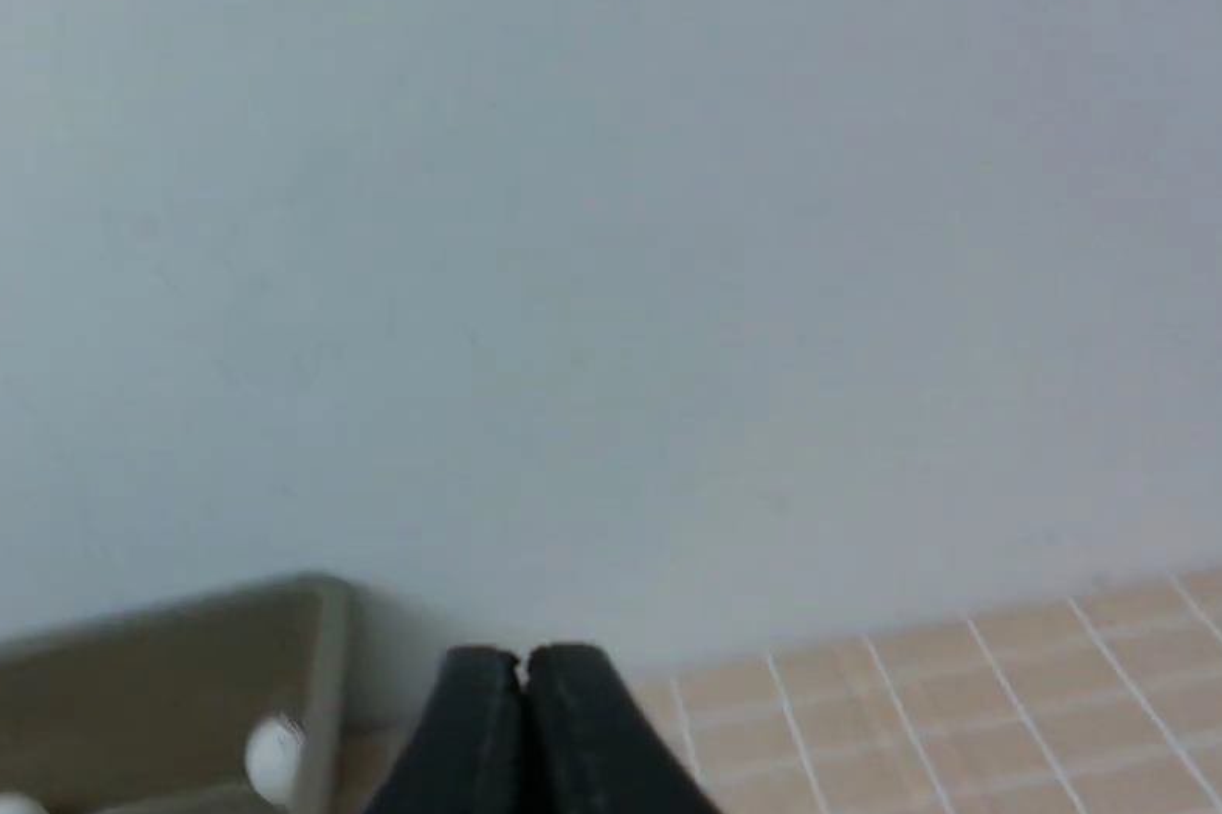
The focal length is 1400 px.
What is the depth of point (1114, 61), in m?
0.561
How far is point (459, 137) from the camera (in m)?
0.593
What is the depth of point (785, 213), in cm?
59.7
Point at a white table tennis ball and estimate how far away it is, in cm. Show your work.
Location: (264, 780)
Edge pixels: (262, 797), (282, 716)
Size in the image = √((282 - 262)² + (797 - 716)²) = 83 px
Physical size ≈ 3.8 cm
Depth = focal length × physical size / size in the image = 1400 × 3.8 / 83 = 64.1 cm
